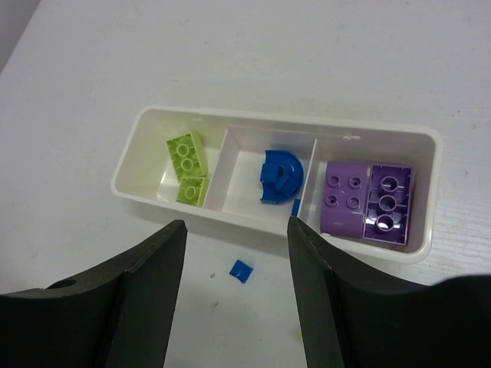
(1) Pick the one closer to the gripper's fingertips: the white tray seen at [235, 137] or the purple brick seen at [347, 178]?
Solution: purple brick
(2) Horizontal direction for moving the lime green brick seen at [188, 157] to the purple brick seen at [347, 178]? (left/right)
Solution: right
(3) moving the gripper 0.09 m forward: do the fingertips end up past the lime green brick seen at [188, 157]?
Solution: no
